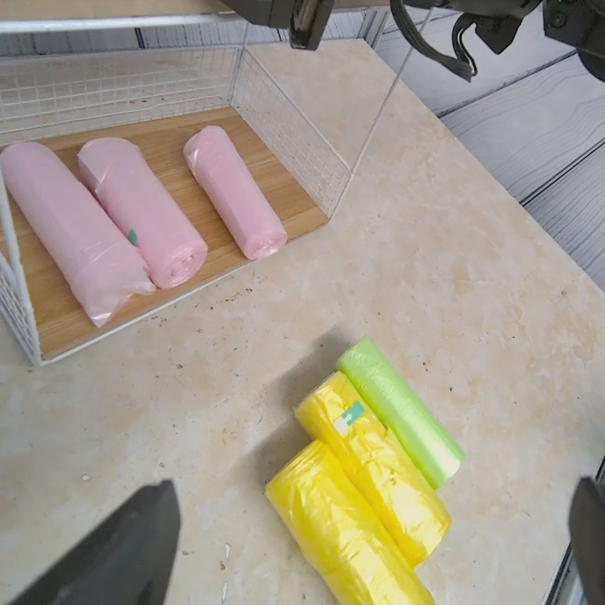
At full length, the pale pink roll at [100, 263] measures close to 14 centimeters.
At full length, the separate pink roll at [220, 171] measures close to 13 centimeters.
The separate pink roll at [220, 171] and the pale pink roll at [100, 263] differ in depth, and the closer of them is the pale pink roll.
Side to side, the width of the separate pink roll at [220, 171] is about 4 centimeters.
